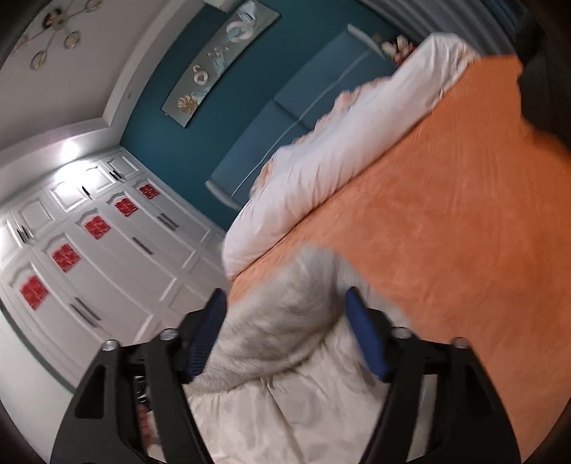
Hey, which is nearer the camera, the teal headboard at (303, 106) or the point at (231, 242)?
The point at (231, 242).
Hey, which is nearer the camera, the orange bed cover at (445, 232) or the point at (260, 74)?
The orange bed cover at (445, 232).
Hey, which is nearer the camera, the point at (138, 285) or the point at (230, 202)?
The point at (138, 285).
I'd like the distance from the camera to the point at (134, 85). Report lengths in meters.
1.46 m.
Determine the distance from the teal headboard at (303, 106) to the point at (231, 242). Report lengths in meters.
1.18 m.
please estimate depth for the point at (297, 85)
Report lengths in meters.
1.46 m.
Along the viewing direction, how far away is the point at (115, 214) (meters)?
1.49 m.
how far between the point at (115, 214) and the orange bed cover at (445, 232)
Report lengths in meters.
2.10 m.
